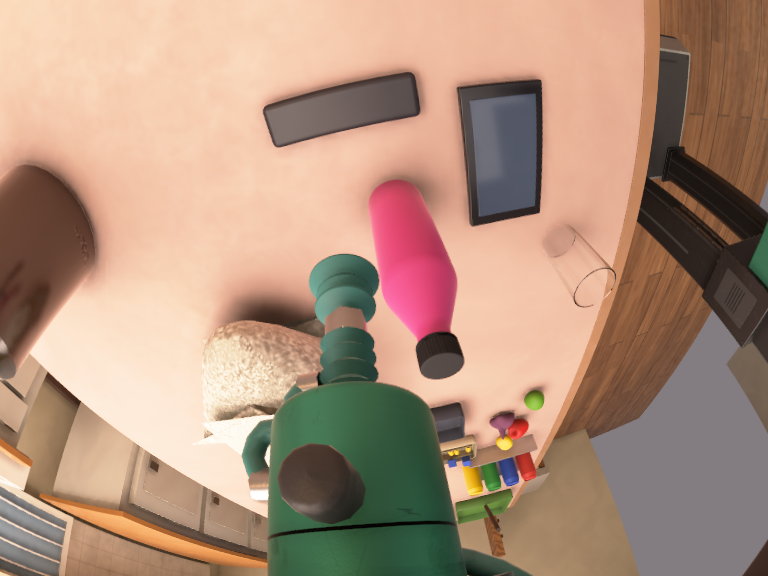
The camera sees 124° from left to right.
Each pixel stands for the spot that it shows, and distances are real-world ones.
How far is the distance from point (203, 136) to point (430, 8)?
0.897 ft

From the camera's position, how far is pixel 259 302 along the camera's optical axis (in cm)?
49.6

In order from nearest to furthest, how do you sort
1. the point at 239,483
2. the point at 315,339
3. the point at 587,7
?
1. the point at 587,7
2. the point at 315,339
3. the point at 239,483

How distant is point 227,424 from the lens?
1.377ft

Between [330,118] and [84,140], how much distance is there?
12.23 inches

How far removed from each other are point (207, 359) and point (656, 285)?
2375 mm

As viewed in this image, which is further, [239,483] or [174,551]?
[174,551]

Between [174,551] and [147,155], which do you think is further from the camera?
[174,551]

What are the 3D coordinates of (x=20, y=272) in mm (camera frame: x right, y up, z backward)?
(-400, 17, -241)

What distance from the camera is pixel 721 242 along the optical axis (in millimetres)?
552

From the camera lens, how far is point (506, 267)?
506mm

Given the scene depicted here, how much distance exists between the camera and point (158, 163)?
13.29 inches

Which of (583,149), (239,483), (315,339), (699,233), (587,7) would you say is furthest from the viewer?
(239,483)

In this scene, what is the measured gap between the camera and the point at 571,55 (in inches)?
11.99

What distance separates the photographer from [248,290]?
479 mm

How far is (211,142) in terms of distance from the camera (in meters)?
0.34

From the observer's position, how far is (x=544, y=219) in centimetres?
45.5

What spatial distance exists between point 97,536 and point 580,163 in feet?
10.71

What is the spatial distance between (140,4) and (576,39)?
0.47 metres

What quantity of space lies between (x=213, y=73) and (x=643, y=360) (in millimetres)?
3285

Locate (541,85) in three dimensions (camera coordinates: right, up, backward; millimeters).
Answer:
(175, 225, -322)

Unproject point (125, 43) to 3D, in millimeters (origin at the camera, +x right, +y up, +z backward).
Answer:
(-272, 257, -238)

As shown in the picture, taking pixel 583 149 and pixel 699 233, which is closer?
pixel 583 149
